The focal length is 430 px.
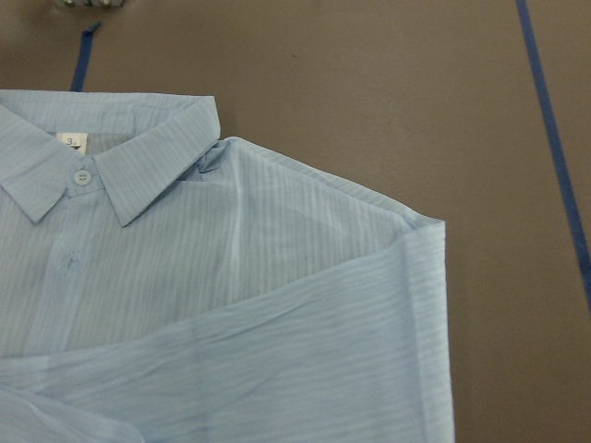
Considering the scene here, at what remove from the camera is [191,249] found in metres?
0.31

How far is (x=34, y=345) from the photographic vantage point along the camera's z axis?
284 millimetres

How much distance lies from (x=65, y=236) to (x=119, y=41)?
18.5 cm

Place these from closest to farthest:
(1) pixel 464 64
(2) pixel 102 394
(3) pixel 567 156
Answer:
(2) pixel 102 394 → (3) pixel 567 156 → (1) pixel 464 64

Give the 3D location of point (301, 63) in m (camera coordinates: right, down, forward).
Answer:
(0.004, -0.138, 0.376)

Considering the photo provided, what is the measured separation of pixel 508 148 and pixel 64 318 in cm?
35.8

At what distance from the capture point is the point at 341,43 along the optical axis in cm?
38.4

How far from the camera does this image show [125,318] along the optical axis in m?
0.29

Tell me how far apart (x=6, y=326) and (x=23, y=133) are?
0.507ft

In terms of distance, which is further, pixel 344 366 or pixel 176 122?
pixel 176 122

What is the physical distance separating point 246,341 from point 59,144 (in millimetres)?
217

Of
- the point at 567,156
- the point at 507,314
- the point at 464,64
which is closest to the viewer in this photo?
the point at 507,314

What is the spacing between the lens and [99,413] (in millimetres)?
270

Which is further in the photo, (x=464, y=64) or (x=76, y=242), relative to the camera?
(x=464, y=64)

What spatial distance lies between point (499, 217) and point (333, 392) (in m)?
0.18

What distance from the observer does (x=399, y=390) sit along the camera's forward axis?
0.27m

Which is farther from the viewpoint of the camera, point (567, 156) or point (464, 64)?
point (464, 64)

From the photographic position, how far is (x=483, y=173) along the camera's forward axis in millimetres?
338

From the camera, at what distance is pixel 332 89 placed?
1.200ft

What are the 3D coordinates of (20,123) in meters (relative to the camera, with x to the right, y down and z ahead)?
(-0.225, -0.079, 0.348)

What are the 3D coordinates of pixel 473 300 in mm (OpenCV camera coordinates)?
(124, 57, 300)

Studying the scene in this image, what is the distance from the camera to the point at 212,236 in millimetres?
315

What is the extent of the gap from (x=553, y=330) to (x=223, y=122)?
291mm
